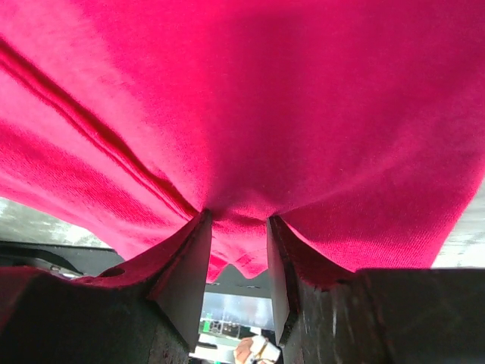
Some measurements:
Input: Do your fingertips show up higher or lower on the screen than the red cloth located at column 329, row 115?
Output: lower
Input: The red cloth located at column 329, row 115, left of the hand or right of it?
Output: right
